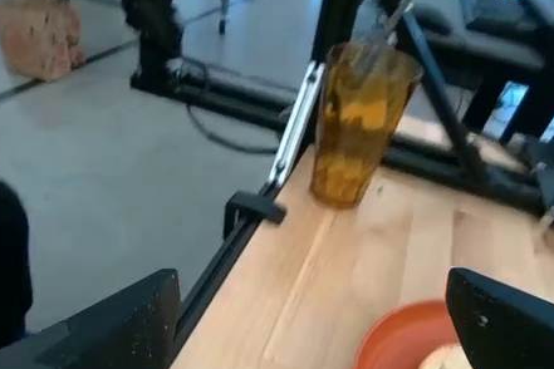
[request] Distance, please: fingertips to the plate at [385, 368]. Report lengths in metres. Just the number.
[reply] 0.213
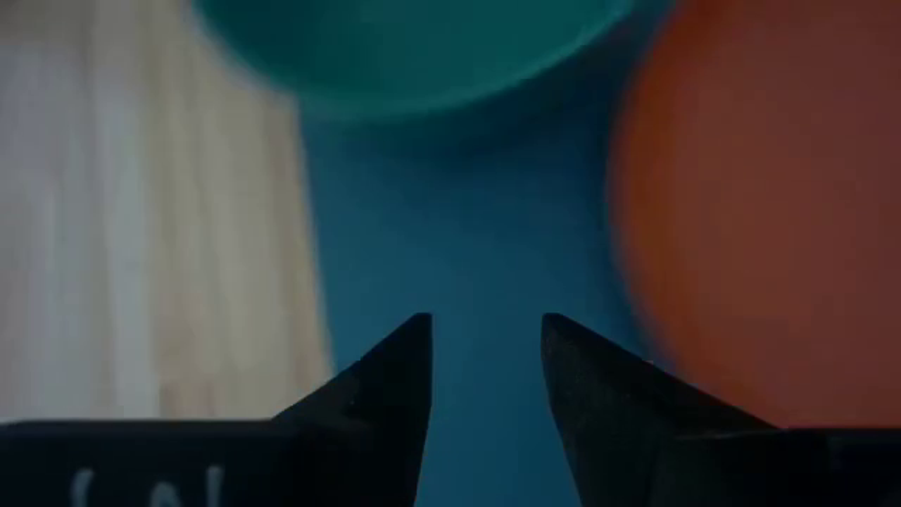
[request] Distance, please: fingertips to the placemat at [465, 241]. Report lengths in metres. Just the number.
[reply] 0.066
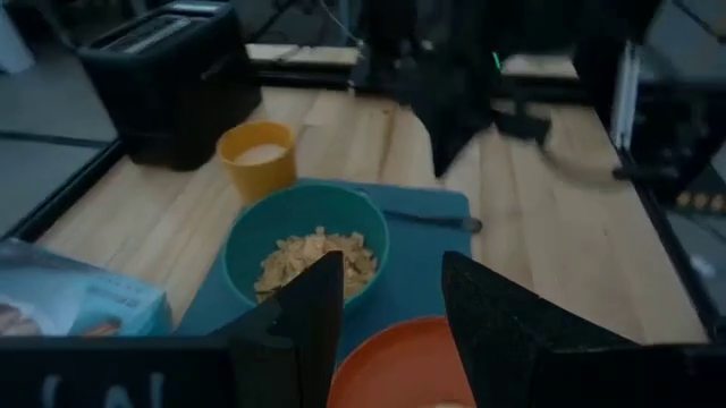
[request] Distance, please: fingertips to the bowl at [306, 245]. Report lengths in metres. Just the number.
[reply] 0.273
